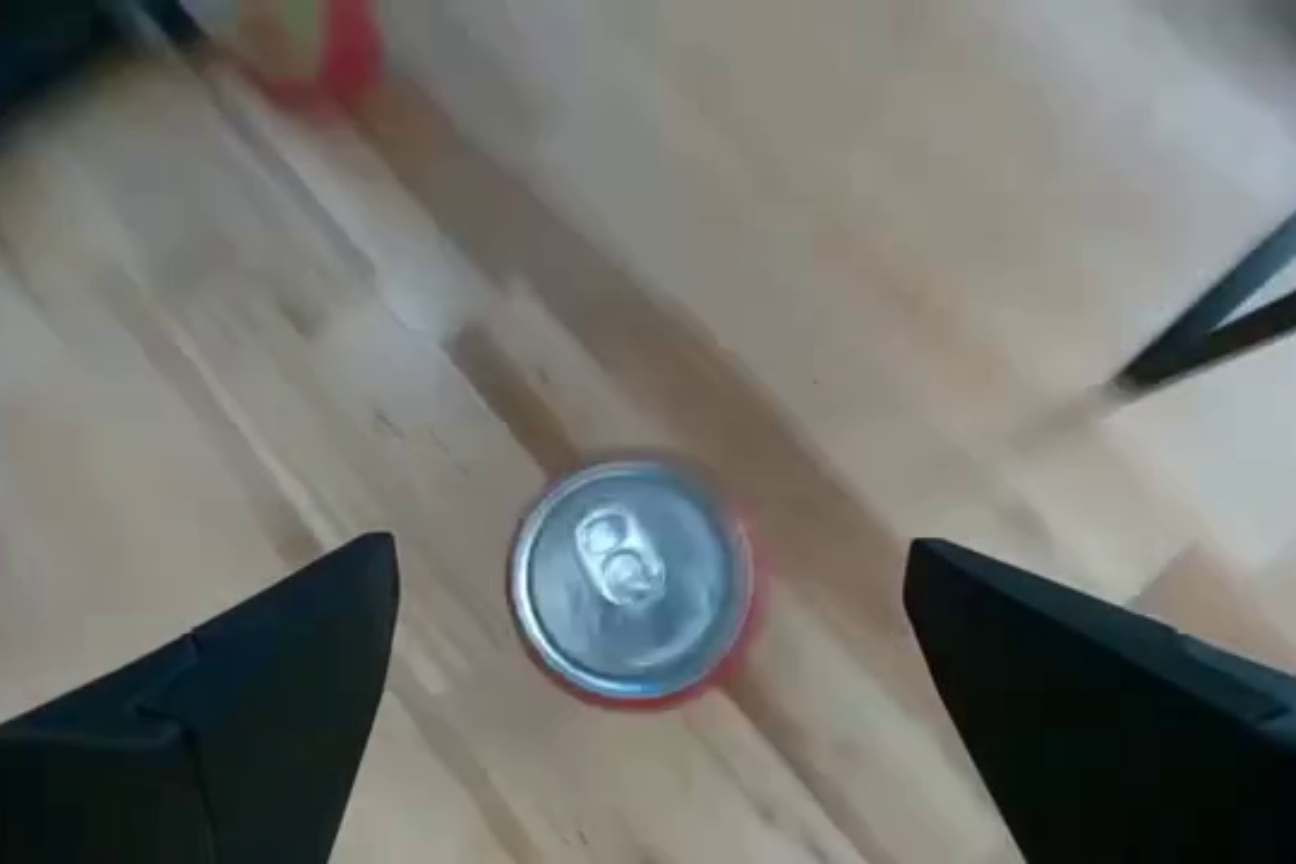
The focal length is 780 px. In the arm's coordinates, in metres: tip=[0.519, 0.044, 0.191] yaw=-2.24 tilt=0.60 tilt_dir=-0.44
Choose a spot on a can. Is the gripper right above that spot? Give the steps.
Can: at (627, 555)
Going straight down, the gripper lands at: (693, 582)
Gap right in the picture ≈ -0.016 m
Gap up in the picture ≈ 0.006 m
Picture right, in the arm's axes = (cos(yaw), sin(yaw)) = (cos(-2.24), sin(-2.24)) = (-0.620, -0.784)
Picture up, in the arm's axes = (-sin(yaw), cos(yaw)) = (0.784, -0.620)
Move = gap right × picture right + gap up × picture up = -0.016 × (-0.620, -0.784) + 0.006 × (0.784, -0.620) = (0.015, 0.009) m
Goal = tip + move = (0.519, 0.044) + (0.015, 0.009) = (0.534, 0.053) m
Length of the move = √(0.015² + 0.009²) = 0.017 m
Lined up (within 0.02 m)? 0.017 < 0.02, so yes
